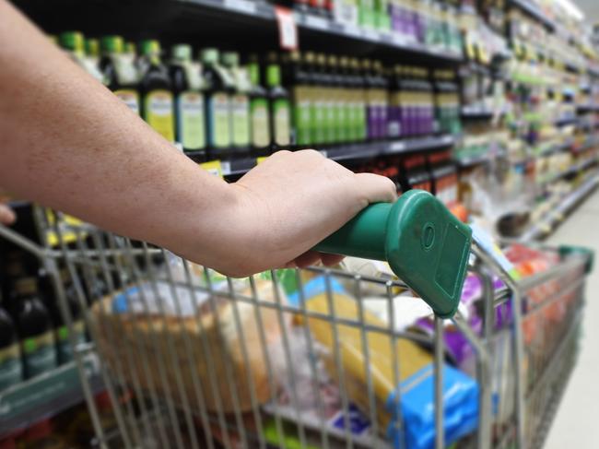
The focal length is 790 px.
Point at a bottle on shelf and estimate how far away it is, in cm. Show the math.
Pixel: (188, 100)
Edges: (182, 43), (200, 158)
Apparent size = √((200 − 182)² + (158 − 43)²) = 116 px
Actual size ≈ 24.1 cm
Depth = focal length × actual size / apparent size = 790 × 24.1 / 116 = 164.1 cm
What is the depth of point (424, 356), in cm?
148.4
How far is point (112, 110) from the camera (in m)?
0.776
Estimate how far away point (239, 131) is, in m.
1.771
